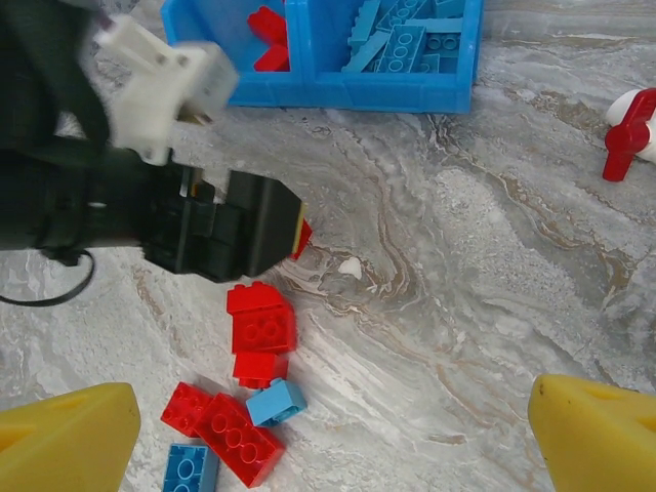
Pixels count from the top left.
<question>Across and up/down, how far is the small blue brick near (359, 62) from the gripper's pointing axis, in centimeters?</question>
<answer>Right: 3.1 centimeters, up: 6.9 centimeters.</answer>
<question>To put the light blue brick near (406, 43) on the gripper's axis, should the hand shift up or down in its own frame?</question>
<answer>Up.</answer>
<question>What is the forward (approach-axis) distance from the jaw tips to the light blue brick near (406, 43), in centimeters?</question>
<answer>36.1 centimeters.</answer>
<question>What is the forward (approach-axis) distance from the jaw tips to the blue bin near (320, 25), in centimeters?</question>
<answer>35.1 centimeters.</answer>
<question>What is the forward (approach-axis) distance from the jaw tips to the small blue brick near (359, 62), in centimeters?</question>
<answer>37.4 centimeters.</answer>
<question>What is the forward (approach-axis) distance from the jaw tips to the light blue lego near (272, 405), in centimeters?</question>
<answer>13.7 centimeters.</answer>
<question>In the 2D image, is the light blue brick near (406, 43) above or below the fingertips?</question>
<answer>Above.</answer>
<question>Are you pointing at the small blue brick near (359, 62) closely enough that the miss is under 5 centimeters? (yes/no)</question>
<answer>No.</answer>
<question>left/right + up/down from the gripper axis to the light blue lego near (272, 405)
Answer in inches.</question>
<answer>Left: 1.6 inches, down: 5.9 inches.</answer>
